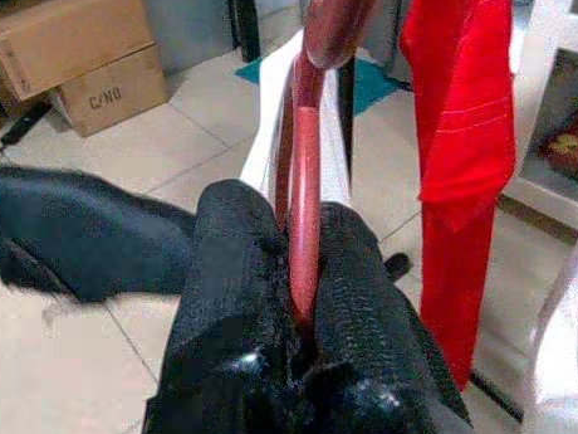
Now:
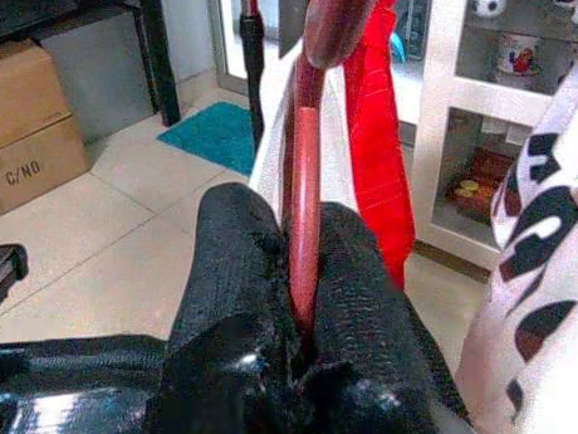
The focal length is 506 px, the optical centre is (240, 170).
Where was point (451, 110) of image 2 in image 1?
[560, 52]
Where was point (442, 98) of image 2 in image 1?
[551, 41]
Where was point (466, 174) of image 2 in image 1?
[566, 127]
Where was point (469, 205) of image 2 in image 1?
[563, 161]
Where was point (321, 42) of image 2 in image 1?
on the gripper
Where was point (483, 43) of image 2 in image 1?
out of view
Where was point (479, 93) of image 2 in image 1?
out of view
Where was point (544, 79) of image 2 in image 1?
out of view
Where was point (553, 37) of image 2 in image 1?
out of view
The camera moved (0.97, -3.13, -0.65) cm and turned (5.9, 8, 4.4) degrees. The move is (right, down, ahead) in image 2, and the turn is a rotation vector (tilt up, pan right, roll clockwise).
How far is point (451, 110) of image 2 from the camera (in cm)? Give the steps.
Same point in image 1: (560, 52)
Lens distortion: small
With the camera's turn undone = (560, 52) rotated by (-5.9, -8, -4.4) degrees = (457, 93)
Shift in y = 93 − 110 = -17 px
Pixels from centre = 93 − 170 = -77 px
Depth = (focal length × move down − pixels from centre × move ahead) ÷ shift = (506 × (-3.13) − (-77) × (-0.65)) ÷ (-17) = (-1583.78 − 50.05) ÷ (-17) = -1633.83 ÷ (-17) = 96.1 cm
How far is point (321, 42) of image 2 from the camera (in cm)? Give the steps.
Same point in image 1: it moves with the camera, so can't triangulate
Depth by eye ≈ 7.0 cm
